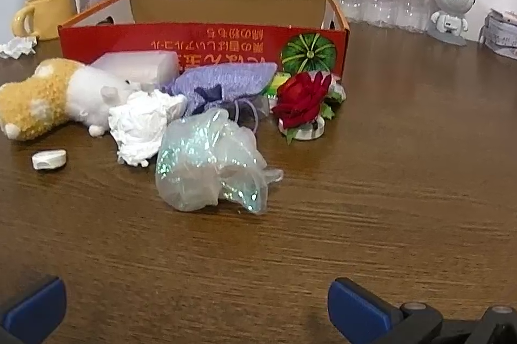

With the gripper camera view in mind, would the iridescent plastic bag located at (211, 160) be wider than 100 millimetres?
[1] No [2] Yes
1
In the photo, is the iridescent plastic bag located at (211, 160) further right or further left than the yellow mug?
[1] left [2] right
2
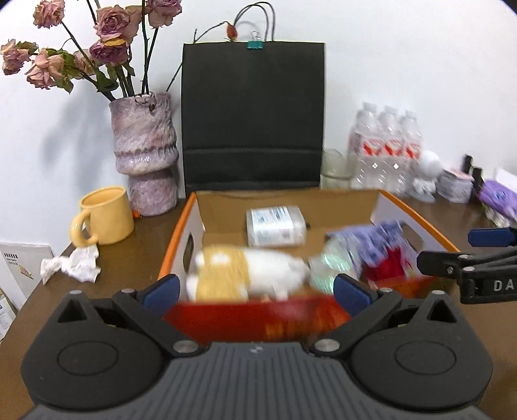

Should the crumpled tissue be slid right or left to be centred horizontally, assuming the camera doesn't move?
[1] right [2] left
1
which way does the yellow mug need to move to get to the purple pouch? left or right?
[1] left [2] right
2
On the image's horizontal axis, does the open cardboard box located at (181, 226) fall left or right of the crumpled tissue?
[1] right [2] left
1
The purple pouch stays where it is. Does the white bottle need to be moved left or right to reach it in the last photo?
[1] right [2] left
1
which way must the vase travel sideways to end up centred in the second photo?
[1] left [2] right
2
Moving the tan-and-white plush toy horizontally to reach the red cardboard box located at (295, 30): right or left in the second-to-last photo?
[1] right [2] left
1
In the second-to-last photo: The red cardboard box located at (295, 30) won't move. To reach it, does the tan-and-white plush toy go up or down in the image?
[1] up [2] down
1
